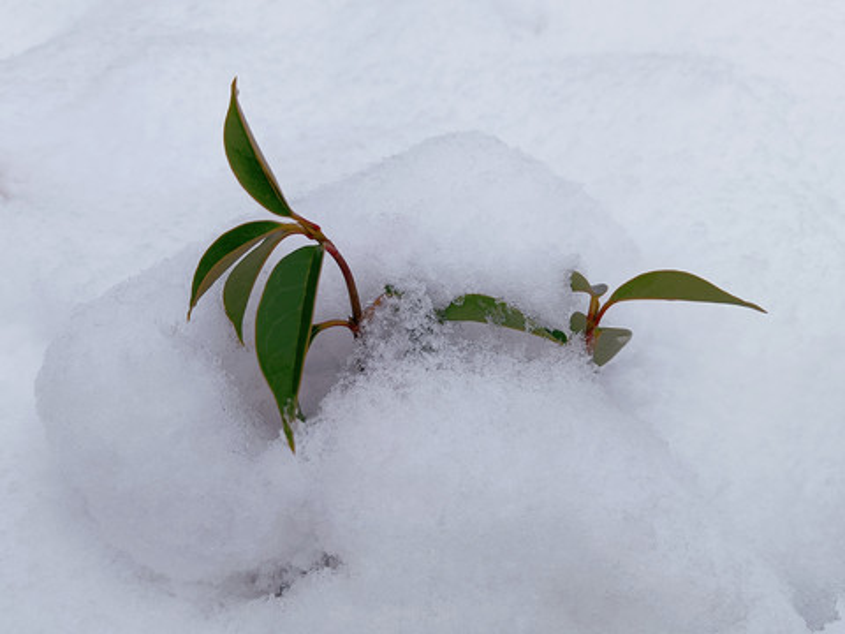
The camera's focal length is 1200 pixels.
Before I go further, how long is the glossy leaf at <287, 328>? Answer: about 3.0 inches
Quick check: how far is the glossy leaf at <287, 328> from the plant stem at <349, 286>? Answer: about 2.5 inches
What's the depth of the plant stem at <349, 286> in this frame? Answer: about 20.0 inches
